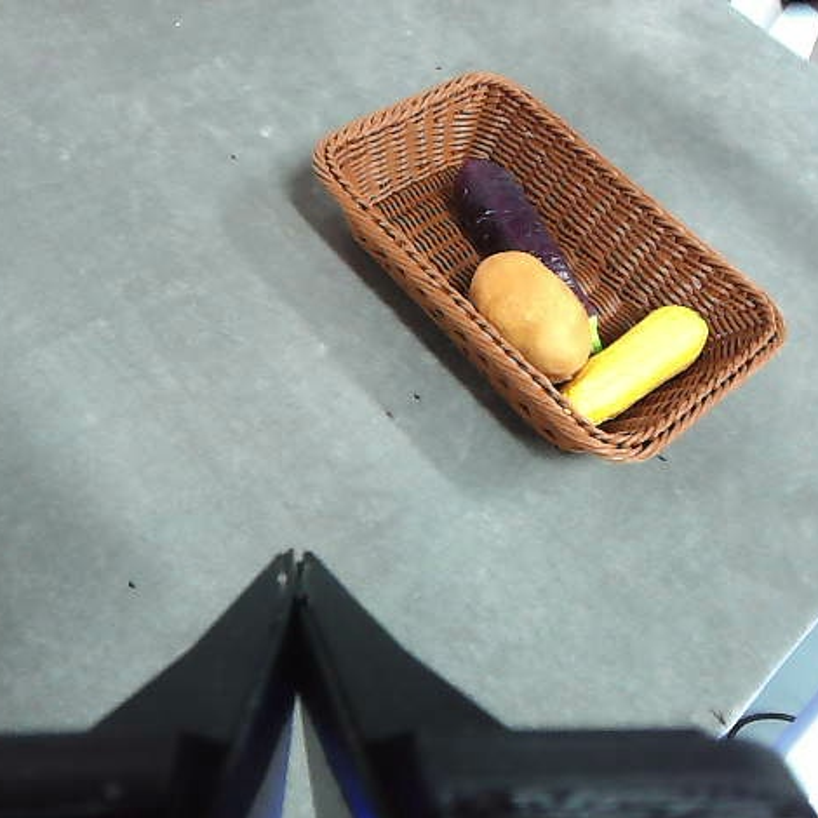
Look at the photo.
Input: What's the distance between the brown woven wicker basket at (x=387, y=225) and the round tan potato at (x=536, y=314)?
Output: roughly 109 millimeters
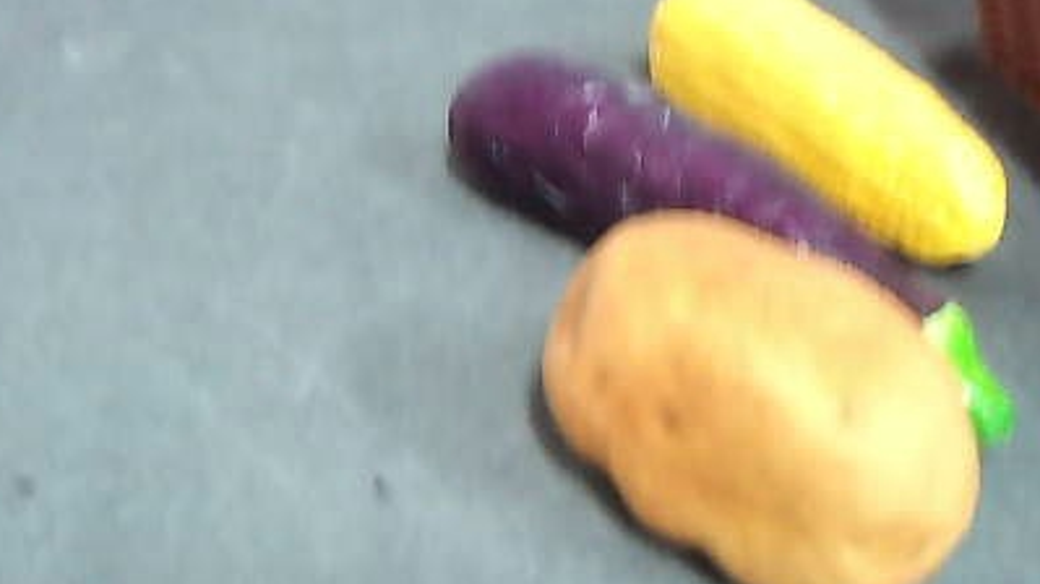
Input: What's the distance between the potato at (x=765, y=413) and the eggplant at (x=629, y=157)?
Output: roughly 115 millimeters
